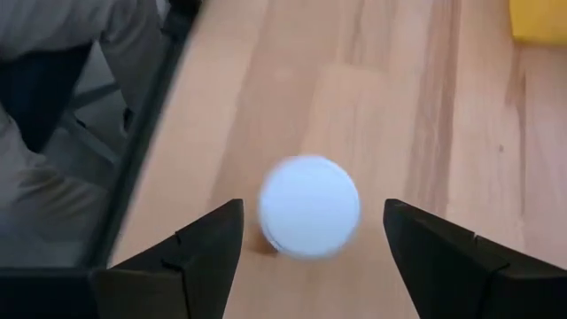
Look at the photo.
The round white cap near 310,203 has a width of 3.6 cm.
